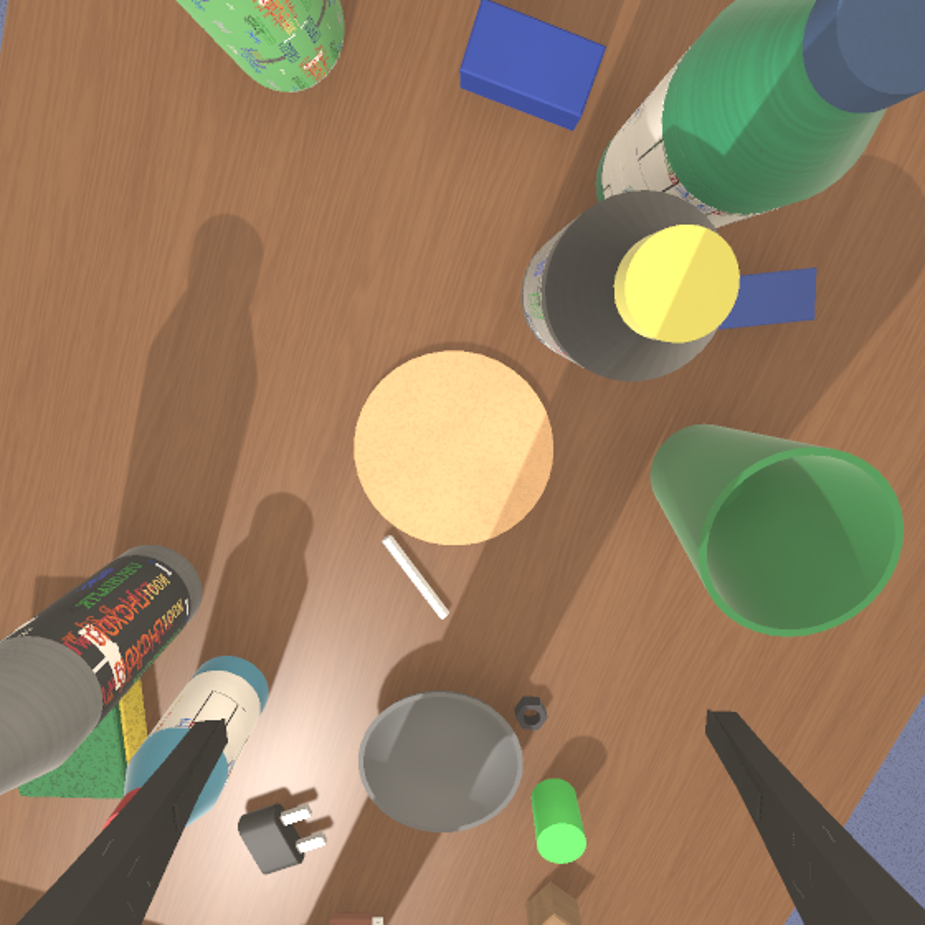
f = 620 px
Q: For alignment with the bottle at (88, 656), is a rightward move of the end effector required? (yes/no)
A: No.
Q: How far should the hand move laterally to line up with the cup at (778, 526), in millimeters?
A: 148 millimeters to the right.
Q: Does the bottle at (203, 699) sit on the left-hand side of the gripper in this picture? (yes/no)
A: Yes.
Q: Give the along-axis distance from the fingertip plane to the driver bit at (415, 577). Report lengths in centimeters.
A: 20.2 centimeters.
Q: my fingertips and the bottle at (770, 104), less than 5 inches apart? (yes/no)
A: No.
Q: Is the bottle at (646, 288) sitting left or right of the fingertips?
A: Right.
